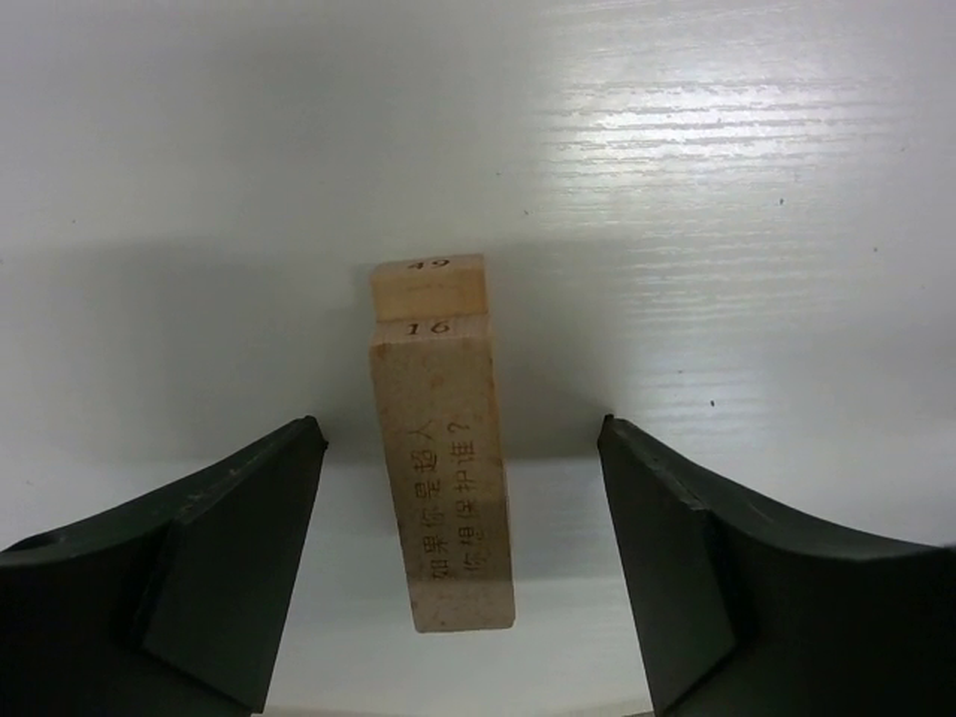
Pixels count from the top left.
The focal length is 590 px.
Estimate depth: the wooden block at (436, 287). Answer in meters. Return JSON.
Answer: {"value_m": 0.122}
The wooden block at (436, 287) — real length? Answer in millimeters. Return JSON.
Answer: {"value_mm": 24}
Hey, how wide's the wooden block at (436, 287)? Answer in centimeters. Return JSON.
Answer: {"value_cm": 1.3}
